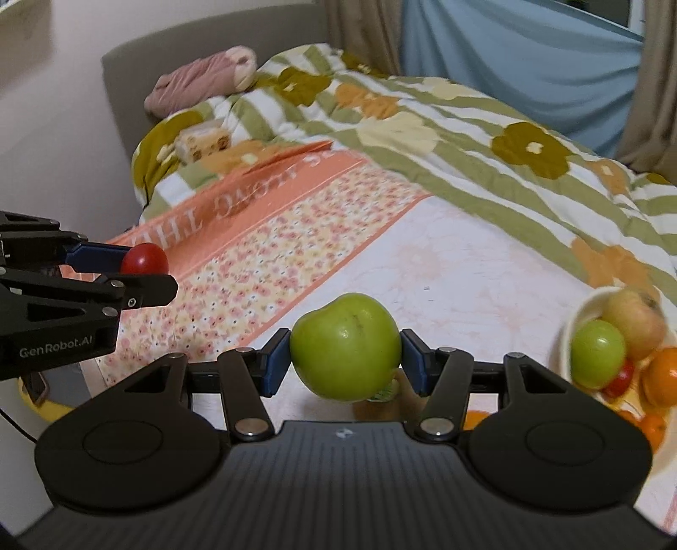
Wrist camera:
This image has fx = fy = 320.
Planning a pinch grasp: is the green apple at [344, 346] narrower than the 6 centimeters finger gap? (Y/N)
=> Y
Distance from camera: which is greater, the green apple at [344, 346] or the white fruit bowl?
=> The white fruit bowl
